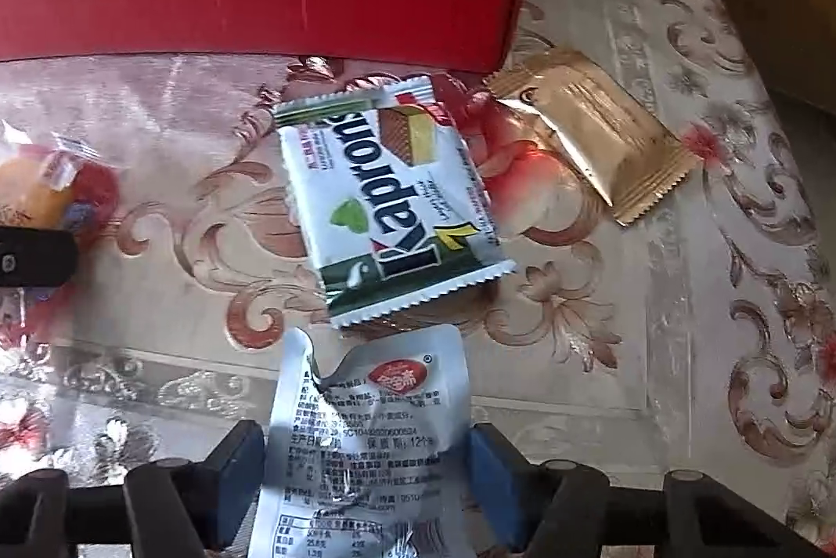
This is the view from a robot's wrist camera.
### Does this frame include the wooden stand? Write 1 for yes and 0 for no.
0

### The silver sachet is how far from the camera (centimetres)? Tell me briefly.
Approximately 13.3 centimetres.

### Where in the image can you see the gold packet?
(589, 131)

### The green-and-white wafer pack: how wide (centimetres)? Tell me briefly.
Somewhere near 6.0 centimetres.

